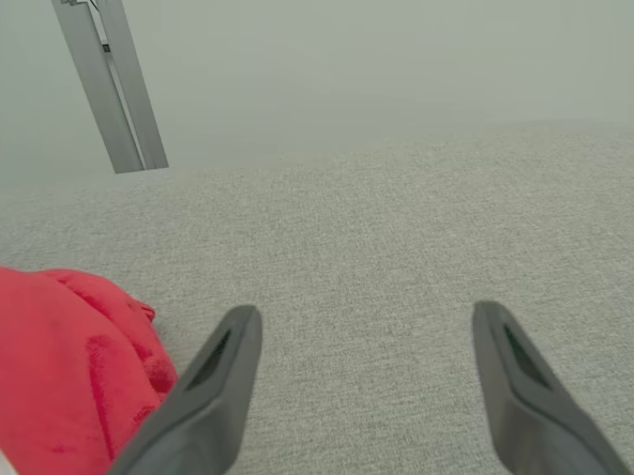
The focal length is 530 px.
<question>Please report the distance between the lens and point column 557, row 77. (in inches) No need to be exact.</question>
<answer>29 in</answer>
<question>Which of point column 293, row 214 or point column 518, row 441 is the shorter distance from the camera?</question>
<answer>point column 518, row 441</answer>
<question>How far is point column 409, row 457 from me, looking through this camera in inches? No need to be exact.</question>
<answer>8 in</answer>
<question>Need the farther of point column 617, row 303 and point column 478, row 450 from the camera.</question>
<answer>point column 617, row 303</answer>
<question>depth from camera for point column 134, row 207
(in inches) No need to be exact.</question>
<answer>15 in</answer>
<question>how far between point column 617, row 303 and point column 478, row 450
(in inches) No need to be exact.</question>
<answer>5 in</answer>
